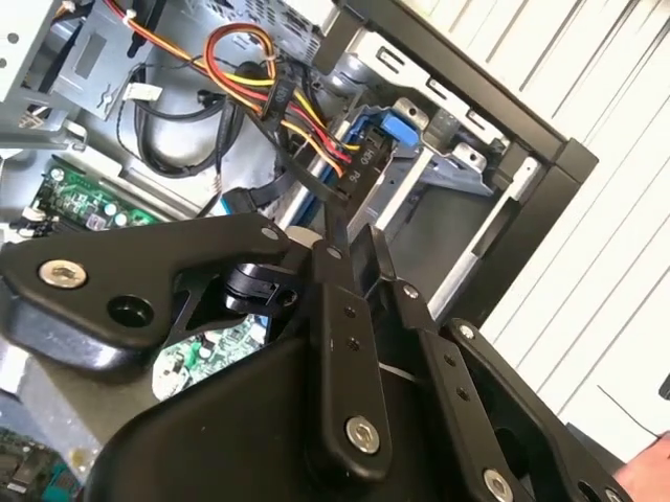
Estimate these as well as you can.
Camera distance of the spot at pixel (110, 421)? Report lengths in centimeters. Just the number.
6.0
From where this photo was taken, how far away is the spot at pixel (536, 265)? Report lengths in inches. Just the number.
15.5
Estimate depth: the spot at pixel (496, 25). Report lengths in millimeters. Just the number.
338
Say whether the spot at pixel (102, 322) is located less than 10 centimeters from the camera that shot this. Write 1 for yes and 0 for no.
1
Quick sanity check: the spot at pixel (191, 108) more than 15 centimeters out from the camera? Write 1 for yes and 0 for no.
1
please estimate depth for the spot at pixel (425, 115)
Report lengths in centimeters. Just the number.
18.7
